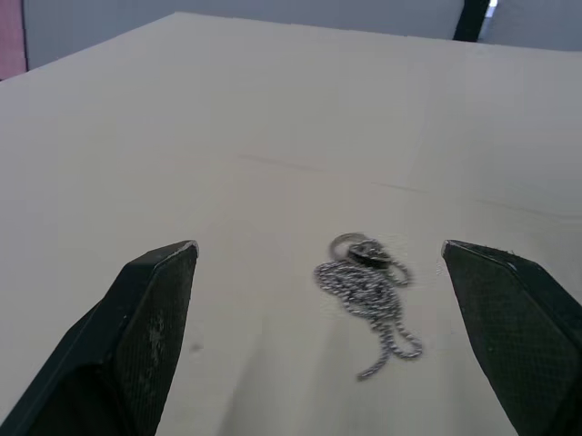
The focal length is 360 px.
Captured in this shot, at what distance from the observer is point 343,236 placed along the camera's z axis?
0.660 ft

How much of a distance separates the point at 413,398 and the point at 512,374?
0.067 m

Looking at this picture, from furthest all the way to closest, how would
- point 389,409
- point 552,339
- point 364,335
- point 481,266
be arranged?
1. point 364,335
2. point 389,409
3. point 481,266
4. point 552,339

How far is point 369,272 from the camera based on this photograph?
0.180m

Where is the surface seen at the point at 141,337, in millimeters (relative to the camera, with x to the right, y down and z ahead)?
(-27, 21, 64)

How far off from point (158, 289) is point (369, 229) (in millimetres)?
153

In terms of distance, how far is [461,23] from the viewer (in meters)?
0.801

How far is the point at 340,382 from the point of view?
0.138 metres

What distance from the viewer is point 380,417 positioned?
12.6 cm

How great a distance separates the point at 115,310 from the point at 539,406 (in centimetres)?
7.9

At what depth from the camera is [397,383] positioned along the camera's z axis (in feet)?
0.445

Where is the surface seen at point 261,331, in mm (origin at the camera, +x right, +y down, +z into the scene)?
(-12, 49, 155)

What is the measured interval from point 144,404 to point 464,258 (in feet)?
0.256

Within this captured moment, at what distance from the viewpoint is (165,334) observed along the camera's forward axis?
7.6 centimetres

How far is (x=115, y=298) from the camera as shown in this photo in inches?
2.58

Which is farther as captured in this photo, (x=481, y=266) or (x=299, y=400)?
(x=299, y=400)

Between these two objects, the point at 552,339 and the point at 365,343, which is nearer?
the point at 552,339

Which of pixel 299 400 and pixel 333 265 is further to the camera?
pixel 333 265

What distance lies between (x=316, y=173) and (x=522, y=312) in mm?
195

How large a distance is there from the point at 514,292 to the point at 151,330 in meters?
0.072

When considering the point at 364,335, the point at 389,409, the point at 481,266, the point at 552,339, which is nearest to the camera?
the point at 552,339

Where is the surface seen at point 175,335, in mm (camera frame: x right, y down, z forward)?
(-26, 27, 82)

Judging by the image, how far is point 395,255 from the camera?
7.47 inches
